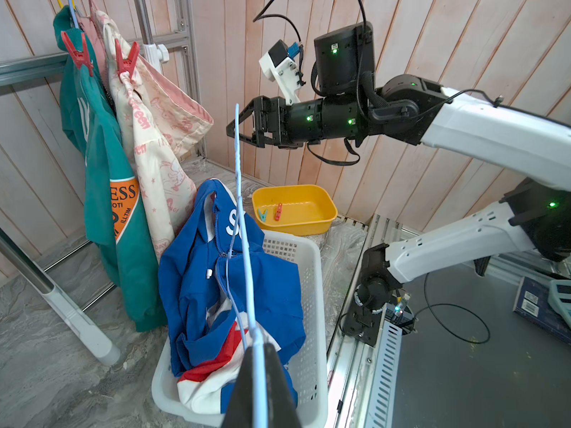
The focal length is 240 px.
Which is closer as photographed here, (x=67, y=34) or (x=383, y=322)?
(x=67, y=34)

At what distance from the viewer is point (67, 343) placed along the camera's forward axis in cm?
42.9

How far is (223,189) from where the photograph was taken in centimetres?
37.6

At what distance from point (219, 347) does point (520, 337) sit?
2.219ft

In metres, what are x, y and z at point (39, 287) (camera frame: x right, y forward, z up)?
(-0.487, 0.420, -0.136)

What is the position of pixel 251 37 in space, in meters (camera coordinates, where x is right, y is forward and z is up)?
(-0.104, 0.695, 0.475)

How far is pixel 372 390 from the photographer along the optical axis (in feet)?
1.532

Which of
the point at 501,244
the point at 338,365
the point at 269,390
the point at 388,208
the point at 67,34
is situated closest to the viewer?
the point at 269,390

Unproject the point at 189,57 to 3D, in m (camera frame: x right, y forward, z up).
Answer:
(-0.317, 0.761, 0.478)

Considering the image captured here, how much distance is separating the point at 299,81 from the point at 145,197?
28.3 cm

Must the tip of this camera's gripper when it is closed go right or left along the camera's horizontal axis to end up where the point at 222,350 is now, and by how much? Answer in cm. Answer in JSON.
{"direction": "left", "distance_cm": 8.0}

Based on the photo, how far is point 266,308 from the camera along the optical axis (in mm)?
409

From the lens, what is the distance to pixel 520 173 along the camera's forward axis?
1.106 ft

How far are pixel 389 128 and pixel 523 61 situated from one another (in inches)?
16.49

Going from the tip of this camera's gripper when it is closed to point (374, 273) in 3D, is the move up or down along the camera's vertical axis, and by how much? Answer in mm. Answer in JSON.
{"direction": "down", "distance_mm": 62}

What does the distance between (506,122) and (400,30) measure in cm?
38.6

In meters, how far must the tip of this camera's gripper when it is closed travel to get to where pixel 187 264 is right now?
0.305

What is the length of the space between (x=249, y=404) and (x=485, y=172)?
773mm

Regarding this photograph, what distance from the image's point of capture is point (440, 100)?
0.982 feet

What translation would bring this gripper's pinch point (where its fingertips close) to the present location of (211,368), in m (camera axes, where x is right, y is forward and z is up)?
(-0.095, 0.233, -0.153)

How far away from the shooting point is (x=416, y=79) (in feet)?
1.079

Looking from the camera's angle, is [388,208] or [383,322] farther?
[388,208]

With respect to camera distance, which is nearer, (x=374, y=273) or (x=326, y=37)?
(x=326, y=37)

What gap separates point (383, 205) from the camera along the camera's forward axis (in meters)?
0.800

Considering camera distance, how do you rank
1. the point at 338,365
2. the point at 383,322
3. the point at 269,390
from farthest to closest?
the point at 383,322
the point at 338,365
the point at 269,390

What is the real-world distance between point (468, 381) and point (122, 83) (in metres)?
0.764

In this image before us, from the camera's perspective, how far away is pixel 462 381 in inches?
19.86
